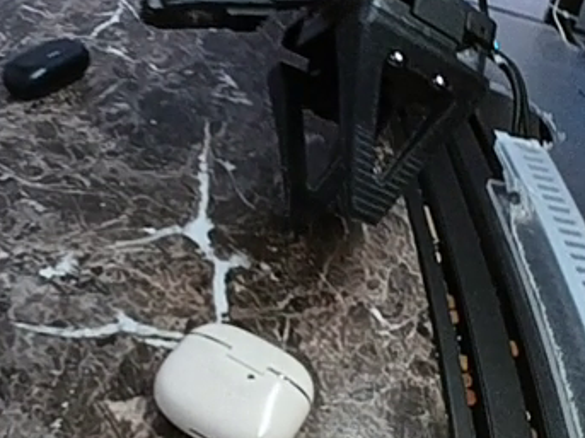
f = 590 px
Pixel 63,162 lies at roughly 302 millimetres from the camera.
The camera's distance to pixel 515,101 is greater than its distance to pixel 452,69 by 236 millimetres.
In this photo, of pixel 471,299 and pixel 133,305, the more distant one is pixel 471,299.
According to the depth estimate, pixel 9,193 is 274 millimetres from the camera.
